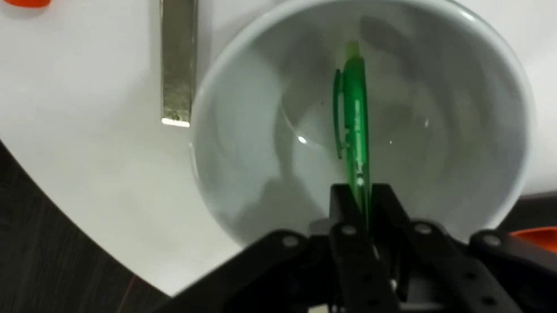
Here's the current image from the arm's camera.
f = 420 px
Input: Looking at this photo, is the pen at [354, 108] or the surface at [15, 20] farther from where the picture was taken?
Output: the surface at [15, 20]
